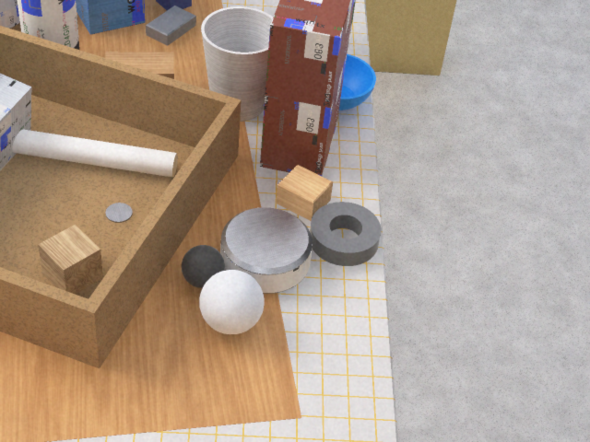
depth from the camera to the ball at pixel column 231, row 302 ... 883 millimeters
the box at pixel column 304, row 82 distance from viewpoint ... 988 millimeters
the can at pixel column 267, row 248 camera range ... 951 millimeters
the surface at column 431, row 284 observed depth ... 2239 millimeters
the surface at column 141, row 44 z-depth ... 1207 millimeters
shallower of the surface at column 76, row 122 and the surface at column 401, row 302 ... the surface at column 76, row 122
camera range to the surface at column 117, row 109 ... 1090 millimeters
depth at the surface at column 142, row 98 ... 1067 millimeters
